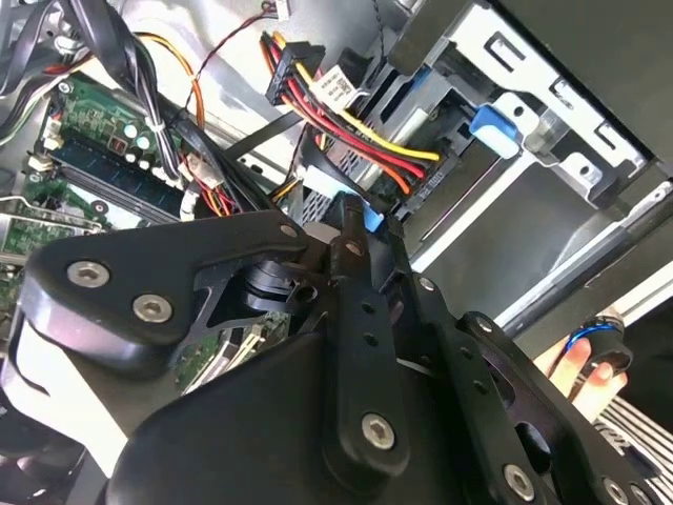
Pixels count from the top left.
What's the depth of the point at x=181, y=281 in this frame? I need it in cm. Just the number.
8

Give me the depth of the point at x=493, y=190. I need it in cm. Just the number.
15

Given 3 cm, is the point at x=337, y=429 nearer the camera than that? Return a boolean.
False

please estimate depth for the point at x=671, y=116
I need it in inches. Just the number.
5

